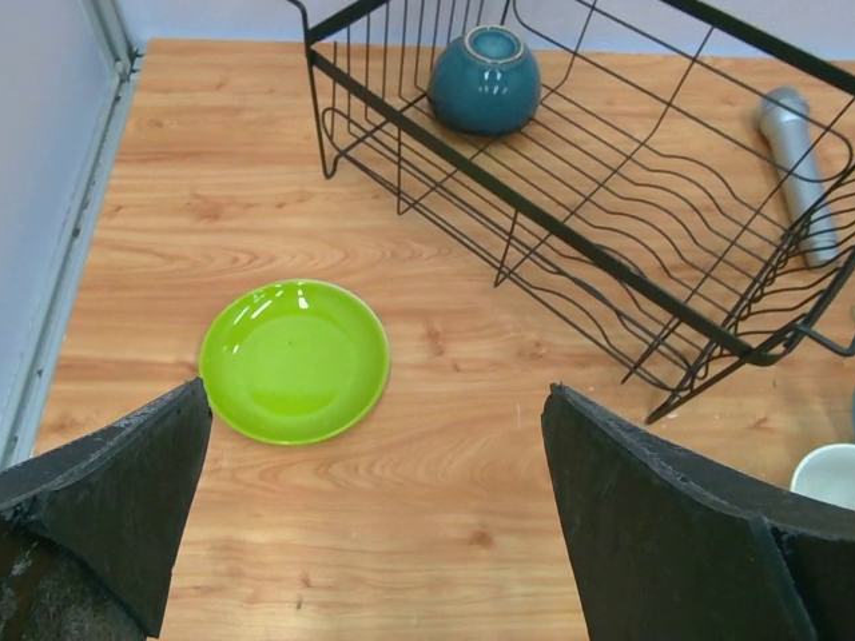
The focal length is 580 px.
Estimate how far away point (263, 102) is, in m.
0.65
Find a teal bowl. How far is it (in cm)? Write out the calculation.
Position in the image: (482, 90)
Edge pixels: (430, 80), (540, 80)
Span in the image = 540 − 430 = 110 px
Actual span ≈ 11.3 cm
Distance from the camera = focal length × actual span / span in the image = 580 × 11.3 / 110 = 59.6 cm
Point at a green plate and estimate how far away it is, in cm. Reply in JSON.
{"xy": [294, 359], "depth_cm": 48.6}
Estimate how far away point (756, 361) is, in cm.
34.7
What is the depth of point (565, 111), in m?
0.67
